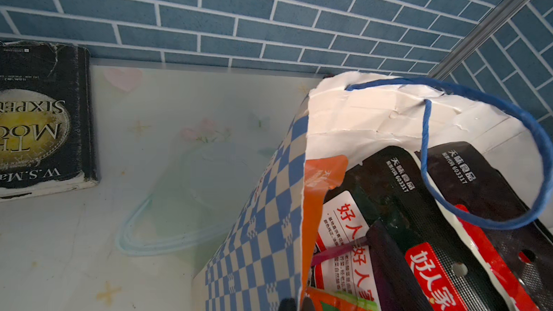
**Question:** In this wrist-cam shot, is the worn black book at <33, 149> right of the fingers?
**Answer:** No

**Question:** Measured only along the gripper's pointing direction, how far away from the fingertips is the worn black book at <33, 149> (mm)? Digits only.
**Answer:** 203

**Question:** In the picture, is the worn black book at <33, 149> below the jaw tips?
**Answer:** No

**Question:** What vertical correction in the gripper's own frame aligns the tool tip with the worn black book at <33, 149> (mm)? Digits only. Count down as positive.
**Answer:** 23

